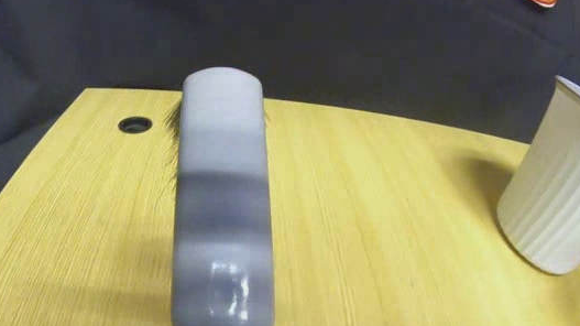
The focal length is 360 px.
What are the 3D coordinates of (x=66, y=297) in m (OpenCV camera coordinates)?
(-0.211, 0.147, 0.261)

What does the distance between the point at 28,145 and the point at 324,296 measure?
60.9 centimetres

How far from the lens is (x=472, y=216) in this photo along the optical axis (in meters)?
0.52

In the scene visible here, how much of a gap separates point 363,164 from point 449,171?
0.20m

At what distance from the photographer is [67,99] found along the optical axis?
0.63 meters

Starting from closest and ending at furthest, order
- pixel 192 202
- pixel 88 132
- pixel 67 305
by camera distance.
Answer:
pixel 192 202
pixel 67 305
pixel 88 132

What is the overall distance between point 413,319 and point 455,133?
0.62 meters

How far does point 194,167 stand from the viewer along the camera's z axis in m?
0.10

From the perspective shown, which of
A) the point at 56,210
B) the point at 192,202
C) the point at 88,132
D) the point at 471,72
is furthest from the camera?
the point at 471,72

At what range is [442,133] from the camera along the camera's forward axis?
79.7cm

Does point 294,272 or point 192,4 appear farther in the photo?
point 192,4

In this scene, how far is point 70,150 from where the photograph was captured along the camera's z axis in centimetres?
46.7

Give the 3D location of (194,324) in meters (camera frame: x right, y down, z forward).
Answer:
(-0.024, 0.049, 0.082)

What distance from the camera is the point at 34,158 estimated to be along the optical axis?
433 millimetres

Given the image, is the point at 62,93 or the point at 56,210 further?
the point at 62,93

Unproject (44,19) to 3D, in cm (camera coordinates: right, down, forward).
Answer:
(-44.0, -32.8, 48.6)

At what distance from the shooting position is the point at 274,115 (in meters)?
0.70

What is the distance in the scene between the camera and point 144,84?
27.26 inches

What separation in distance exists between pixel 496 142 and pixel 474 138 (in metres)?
0.09

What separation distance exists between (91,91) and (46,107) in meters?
0.12

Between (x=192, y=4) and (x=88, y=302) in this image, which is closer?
(x=88, y=302)

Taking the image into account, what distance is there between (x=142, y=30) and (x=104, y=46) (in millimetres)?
92

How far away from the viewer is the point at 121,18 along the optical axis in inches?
22.53
